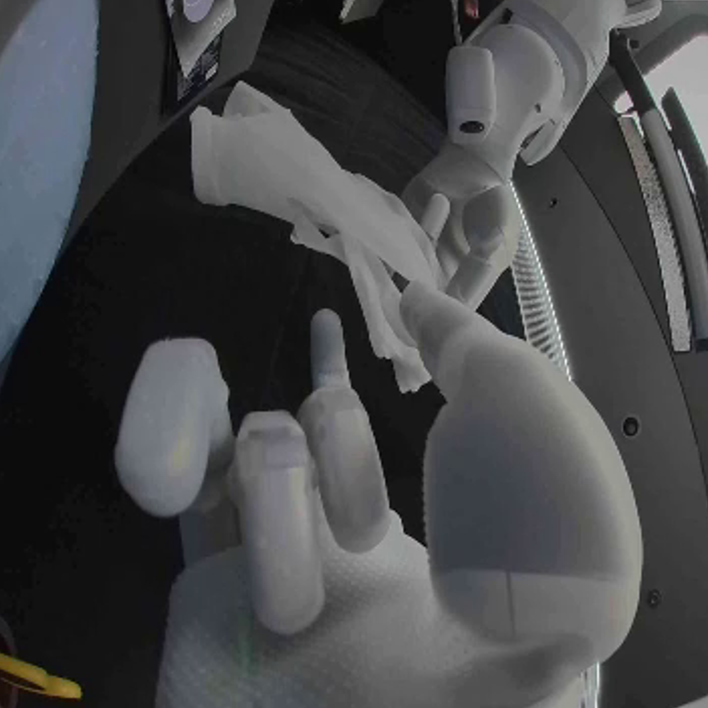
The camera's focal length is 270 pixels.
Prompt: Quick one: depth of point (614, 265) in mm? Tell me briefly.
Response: The depth is 1050mm.

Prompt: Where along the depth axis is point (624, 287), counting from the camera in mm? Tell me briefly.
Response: The camera is 971mm from point (624, 287).

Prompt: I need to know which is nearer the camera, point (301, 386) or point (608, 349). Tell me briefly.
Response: Point (301, 386) is nearer.

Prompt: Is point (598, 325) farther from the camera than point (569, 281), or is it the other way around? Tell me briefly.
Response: Point (569, 281) is the farther one.

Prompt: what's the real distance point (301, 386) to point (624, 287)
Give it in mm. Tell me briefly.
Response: Just about 1624mm.

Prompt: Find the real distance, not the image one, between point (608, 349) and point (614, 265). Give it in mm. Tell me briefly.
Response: That's roughly 428mm.

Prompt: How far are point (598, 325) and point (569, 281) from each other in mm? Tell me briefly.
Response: They're about 330mm apart.

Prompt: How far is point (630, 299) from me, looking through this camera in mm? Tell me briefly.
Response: Estimated at 928mm.

